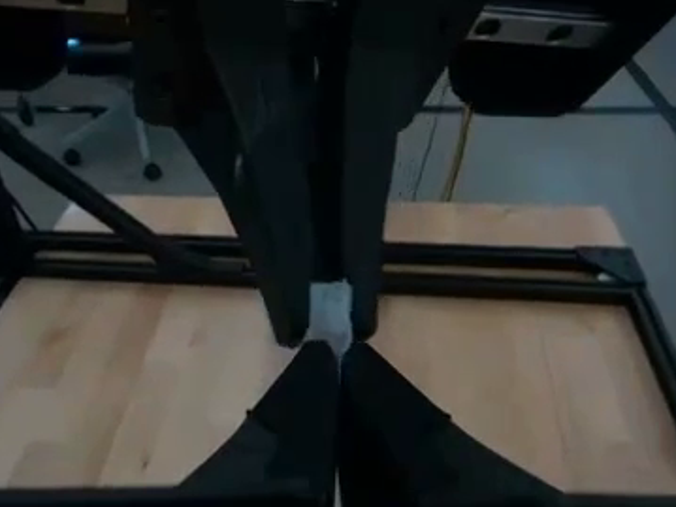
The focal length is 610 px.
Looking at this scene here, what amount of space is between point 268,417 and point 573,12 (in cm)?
14.1

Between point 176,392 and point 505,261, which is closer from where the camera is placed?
point 176,392

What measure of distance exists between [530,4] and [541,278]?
603mm

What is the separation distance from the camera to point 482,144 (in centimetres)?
255.9

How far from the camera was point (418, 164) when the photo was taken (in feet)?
7.636

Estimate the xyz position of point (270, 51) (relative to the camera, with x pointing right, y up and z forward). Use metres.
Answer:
(-0.013, 0.039, 0.117)

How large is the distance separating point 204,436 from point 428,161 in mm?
1928

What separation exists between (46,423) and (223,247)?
0.293 metres

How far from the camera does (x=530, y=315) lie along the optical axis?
0.698 m

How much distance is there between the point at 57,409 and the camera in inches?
23.06

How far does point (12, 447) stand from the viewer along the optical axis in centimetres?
55.1

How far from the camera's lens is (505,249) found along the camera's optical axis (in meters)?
0.758

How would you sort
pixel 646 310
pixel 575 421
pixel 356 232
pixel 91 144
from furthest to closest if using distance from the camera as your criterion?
1. pixel 91 144
2. pixel 646 310
3. pixel 575 421
4. pixel 356 232

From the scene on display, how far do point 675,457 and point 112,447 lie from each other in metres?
0.506

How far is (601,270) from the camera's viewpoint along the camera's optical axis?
28.76 inches

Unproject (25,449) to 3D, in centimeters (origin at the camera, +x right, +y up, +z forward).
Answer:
(-29.9, -18.8, 55.0)

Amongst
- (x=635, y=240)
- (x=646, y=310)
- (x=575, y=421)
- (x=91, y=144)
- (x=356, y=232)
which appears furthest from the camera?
(x=91, y=144)

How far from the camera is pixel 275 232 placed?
0.115 metres

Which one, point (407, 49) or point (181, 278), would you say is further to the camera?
point (181, 278)

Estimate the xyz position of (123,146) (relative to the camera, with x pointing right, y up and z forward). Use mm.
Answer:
(-891, 445, 2451)

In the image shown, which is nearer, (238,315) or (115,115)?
(238,315)

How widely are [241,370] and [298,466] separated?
1.925 feet

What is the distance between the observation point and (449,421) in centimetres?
7.4
